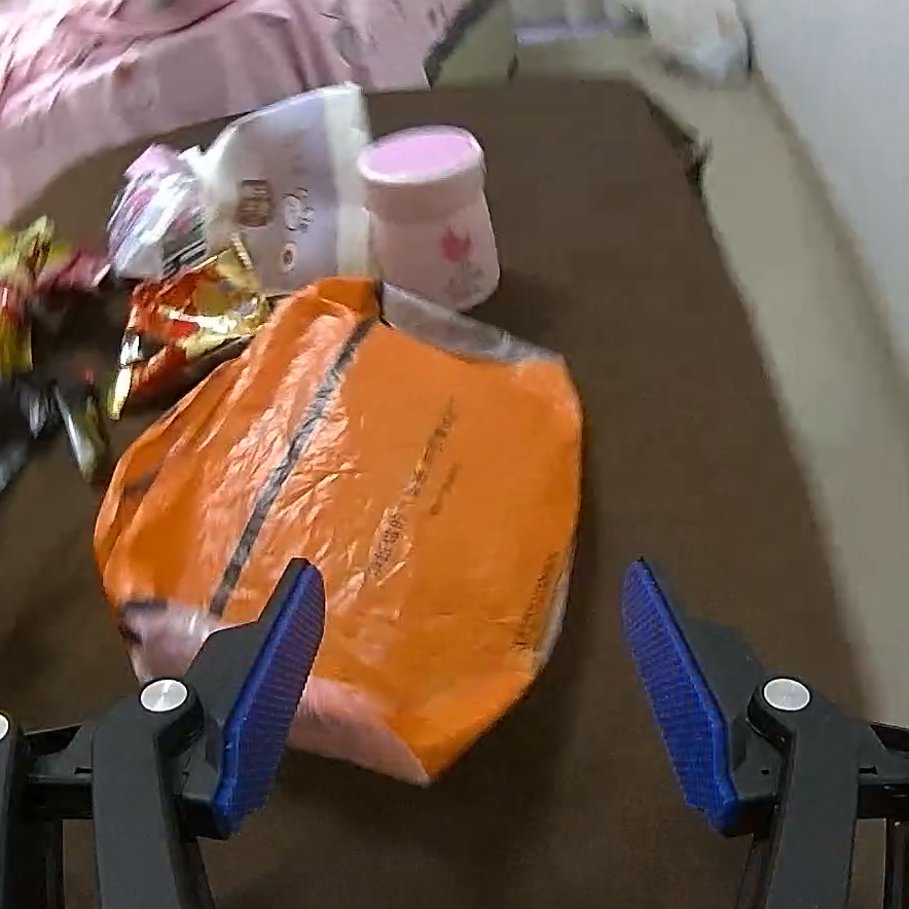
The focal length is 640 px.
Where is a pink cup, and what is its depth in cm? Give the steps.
Position in the image: (437, 216)
Opposite edges: (368, 228), (490, 214)
Size in pixels = √((490 - 368)² + (228 - 214)²) = 123 px
Real size ≈ 4.9 cm
Depth = focal length × real size / size in pixels = 640 × 4.9 / 123 = 25.5 cm
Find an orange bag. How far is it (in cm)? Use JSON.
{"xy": [360, 504], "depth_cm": 15.5}
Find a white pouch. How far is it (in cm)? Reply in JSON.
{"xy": [288, 195], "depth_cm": 26.7}
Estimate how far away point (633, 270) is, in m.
0.278
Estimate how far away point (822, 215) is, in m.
1.046
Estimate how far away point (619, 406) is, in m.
0.222
